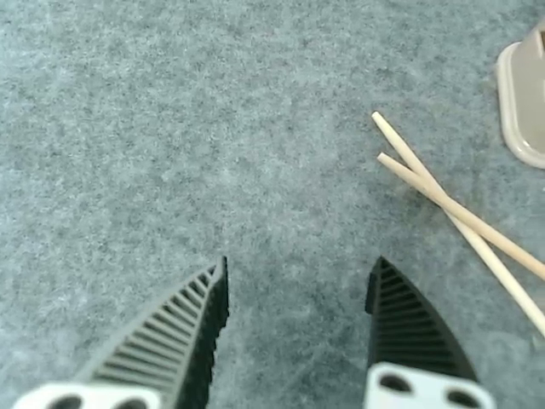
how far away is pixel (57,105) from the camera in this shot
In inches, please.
6.6 in, roughly.
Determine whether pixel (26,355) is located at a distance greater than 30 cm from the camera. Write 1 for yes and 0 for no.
0
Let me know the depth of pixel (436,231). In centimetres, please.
Depth: 15.8 cm.
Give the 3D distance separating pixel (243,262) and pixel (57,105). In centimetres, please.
About 10.6 cm apart.
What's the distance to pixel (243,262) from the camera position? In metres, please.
Maybe 0.154 m.
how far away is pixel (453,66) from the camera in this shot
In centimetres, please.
Maybe 17.4 cm.
